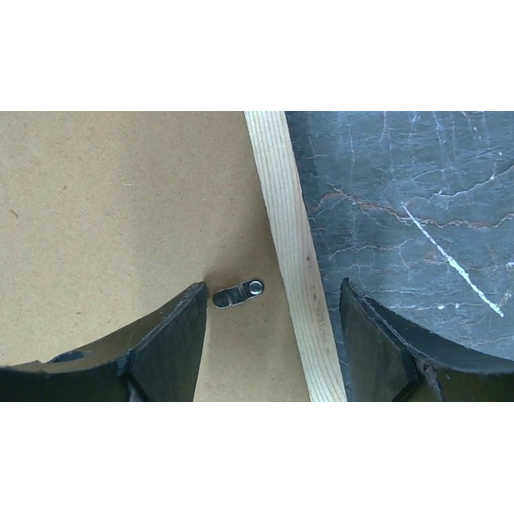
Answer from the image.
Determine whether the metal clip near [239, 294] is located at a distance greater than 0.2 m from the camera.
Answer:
no
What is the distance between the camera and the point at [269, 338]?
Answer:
roughly 0.167 m
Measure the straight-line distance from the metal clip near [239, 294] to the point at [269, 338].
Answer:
roughly 0.026 m
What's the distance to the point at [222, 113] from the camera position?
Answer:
roughly 0.152 m
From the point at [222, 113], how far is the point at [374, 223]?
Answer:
roughly 0.082 m
